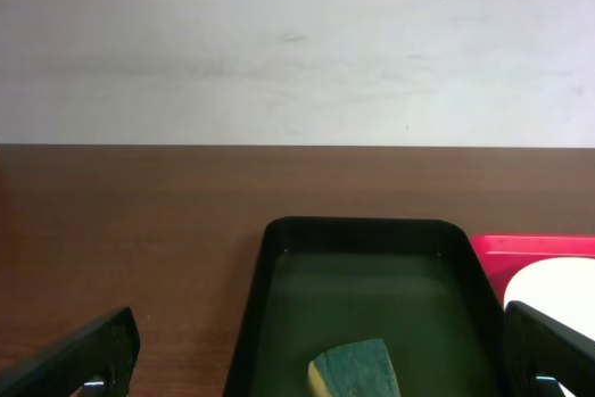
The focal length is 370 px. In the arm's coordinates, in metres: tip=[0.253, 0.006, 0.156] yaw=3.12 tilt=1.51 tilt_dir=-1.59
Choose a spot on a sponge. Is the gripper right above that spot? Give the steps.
Sponge: at (354, 369)
Where the gripper would land: below the picture
Offset right in the picture ≈ 0.022 m
Offset up in the picture ≈ 0.080 m
Picture right, in the arm's axes = (cos(yaw), sin(yaw)) = (cos(3.12), sin(3.12)) = (-1.000, 0.022)
Picture up, in the arm's axes = (-sin(yaw), cos(yaw)) = (-0.022, -1.000)
Move = offset right × picture right + offset up × picture up = 0.022 × (-1.000, 0.022) + 0.080 × (-0.022, -1.000) = (-0.024, -0.080) m
New position = tip + move = (0.253, 0.006) + (-0.024, -0.080) = (0.229, -0.074) m
Distance to move = √((-0.024)² + (-0.080)²) = 0.084 m
Lined up (within 0.02 m)? 0.084 ≥ 0.02, so no
